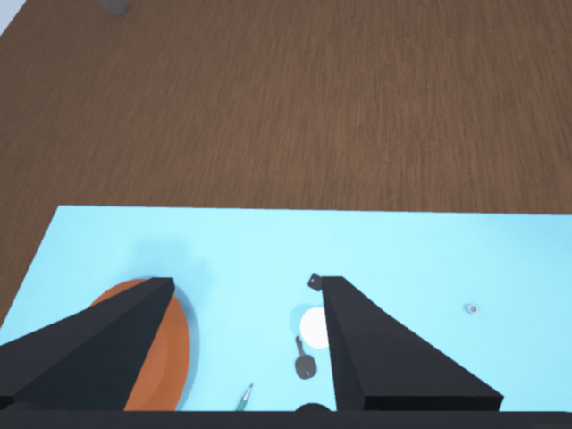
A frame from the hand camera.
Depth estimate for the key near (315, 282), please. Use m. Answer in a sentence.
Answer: The key near (315, 282) is at a depth of 0.36 m.
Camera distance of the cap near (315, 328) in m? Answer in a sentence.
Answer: From the lens, the cap near (315, 328) is about 0.31 m away.
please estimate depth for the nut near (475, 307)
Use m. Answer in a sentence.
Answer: The camera sees the nut near (475, 307) at a depth of 0.30 m.
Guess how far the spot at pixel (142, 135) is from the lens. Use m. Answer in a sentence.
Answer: The distance from the camera to the spot at pixel (142, 135) is 1.82 m.
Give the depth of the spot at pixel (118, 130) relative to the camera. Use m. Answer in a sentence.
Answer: The spot at pixel (118, 130) is at a depth of 1.92 m.
